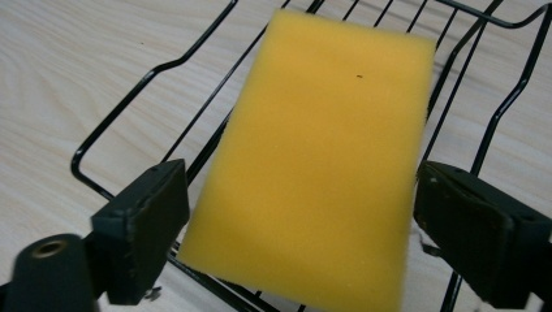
- What depth would a depth sensor at the camera report for the point at [154, 241] in meters? Return JSON.
- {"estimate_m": 0.071}
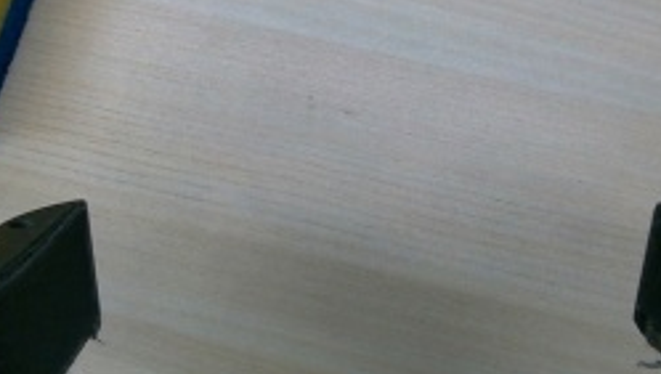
- What depth would a depth sensor at the camera report for the point at [476, 155] in meters? Return JSON.
- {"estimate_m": 0.147}
